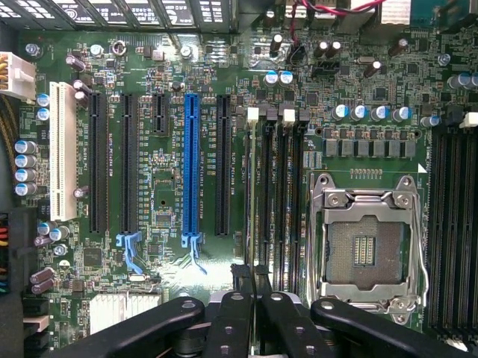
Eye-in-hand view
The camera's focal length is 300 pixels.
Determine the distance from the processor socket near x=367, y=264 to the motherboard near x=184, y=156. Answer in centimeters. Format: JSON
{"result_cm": 14.1}
